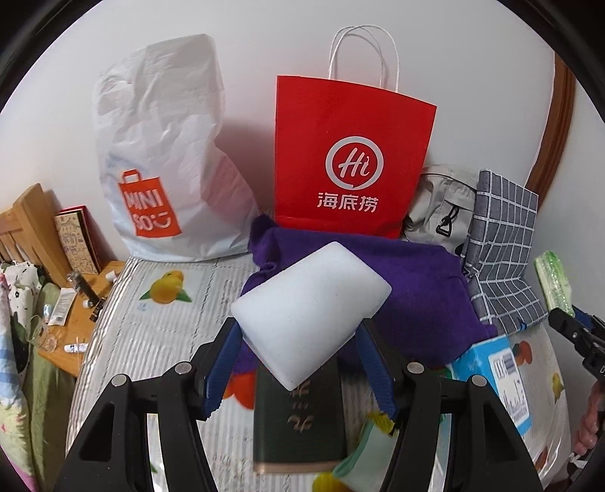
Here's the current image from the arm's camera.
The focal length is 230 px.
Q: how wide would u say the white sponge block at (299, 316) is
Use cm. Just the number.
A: 4.7
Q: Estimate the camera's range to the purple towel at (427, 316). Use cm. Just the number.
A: 31.2
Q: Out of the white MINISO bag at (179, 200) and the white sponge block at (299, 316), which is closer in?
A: white sponge block
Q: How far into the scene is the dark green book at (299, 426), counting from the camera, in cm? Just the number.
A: 15.9
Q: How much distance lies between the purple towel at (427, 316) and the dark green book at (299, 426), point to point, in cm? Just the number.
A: 25.5
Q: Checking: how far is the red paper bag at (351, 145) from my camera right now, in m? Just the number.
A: 0.285
